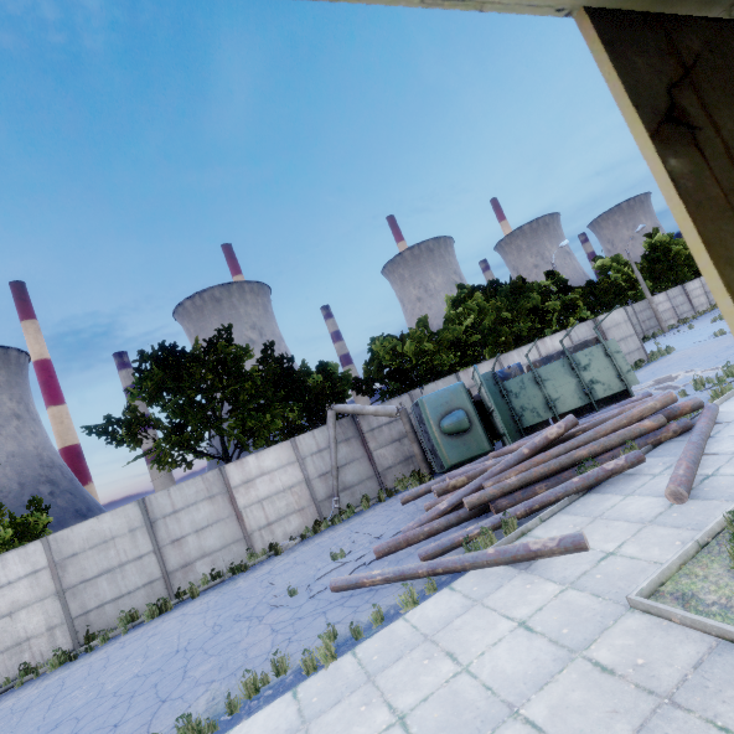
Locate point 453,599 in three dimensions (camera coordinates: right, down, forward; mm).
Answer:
(1481, 3993, 6719)

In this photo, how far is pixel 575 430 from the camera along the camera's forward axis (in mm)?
10804

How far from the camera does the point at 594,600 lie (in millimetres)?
5261

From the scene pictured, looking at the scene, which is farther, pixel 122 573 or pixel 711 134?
pixel 122 573

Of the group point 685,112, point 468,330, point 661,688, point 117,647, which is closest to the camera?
point 685,112

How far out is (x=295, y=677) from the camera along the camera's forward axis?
6342 millimetres

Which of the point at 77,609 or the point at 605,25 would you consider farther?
the point at 77,609

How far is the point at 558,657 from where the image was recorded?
4.56 m

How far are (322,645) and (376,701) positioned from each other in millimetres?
2175

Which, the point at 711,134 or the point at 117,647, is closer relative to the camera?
the point at 711,134

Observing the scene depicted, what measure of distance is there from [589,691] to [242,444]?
52.9 feet

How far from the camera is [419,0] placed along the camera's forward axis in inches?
22.2

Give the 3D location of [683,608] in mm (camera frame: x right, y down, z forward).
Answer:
(3701, 2821, 4523)

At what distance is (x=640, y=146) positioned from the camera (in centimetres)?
67

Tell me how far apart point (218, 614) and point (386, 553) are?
16.5 feet

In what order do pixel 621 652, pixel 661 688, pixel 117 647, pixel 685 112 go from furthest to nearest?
pixel 117 647, pixel 621 652, pixel 661 688, pixel 685 112

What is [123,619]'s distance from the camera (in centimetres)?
1280

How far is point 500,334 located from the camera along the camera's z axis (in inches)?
895

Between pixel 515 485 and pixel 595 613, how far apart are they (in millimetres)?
4675

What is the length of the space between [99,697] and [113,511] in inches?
262

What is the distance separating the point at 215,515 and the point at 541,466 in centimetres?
1189

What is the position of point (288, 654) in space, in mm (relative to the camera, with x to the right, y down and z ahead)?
(-1339, 4906, 6730)

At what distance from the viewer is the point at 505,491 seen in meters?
9.62
